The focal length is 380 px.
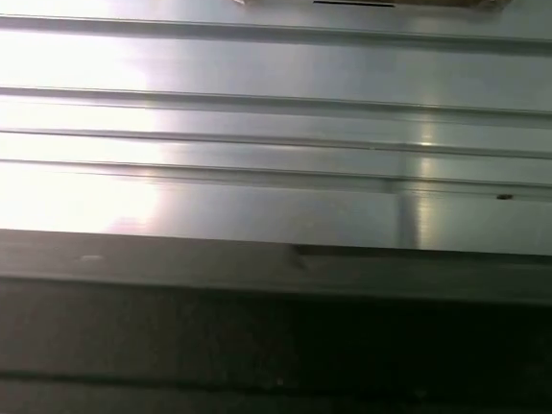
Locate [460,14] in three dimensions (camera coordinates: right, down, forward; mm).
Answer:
(101, -105, 208)

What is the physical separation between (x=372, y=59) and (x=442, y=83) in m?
0.04

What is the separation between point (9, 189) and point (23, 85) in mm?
60

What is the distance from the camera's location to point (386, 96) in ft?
0.69

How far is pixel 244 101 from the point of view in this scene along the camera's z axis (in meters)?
0.21

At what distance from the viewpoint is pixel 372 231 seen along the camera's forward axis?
217mm

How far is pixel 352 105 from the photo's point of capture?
21.2cm

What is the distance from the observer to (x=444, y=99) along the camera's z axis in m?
0.21

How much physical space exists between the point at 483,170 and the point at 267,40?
14.2 cm

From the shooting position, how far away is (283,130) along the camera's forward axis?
0.22 m

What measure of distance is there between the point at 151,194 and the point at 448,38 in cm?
18.7

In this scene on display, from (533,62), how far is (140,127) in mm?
221

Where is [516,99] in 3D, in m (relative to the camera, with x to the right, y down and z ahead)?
(0.133, -0.059, 0.209)

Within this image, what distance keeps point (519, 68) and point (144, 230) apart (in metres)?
0.23

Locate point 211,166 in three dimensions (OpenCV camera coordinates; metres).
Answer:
(-0.037, -0.023, 0.219)

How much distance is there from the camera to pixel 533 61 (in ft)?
0.68

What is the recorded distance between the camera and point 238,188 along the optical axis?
220 mm

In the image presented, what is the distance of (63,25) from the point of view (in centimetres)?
21.3
